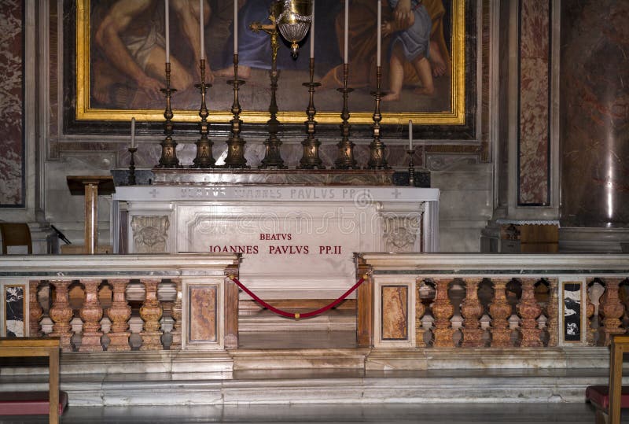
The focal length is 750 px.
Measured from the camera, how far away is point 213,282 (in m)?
5.62

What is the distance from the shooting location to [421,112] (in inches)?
414

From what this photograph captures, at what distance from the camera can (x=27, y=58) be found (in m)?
9.62

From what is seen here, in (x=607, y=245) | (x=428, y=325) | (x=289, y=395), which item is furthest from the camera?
(x=607, y=245)

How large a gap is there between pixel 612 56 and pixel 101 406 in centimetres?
773

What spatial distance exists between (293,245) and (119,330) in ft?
7.25

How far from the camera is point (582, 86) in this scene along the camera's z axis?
9938mm

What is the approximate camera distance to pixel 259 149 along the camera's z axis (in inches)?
406

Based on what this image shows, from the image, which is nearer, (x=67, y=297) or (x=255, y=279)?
(x=67, y=297)

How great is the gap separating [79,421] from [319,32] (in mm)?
6978

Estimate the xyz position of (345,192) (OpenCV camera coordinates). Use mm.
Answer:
(307, -194, 7449)

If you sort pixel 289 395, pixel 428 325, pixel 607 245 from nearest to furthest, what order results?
pixel 289 395, pixel 428 325, pixel 607 245

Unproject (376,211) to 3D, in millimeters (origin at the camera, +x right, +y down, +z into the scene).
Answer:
(613, -8, 7484)

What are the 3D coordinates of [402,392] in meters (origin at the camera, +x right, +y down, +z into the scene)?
(0.63, 1.28, 5.37)

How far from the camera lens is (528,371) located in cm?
568

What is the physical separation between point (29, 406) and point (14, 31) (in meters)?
6.88

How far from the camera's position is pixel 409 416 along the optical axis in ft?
16.3

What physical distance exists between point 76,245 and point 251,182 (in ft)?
8.28

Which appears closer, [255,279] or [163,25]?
[255,279]

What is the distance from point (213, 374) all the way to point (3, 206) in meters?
5.36

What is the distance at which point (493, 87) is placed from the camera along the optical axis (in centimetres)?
1048

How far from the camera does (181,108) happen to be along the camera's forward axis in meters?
10.3

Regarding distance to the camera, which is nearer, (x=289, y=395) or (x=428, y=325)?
(x=289, y=395)
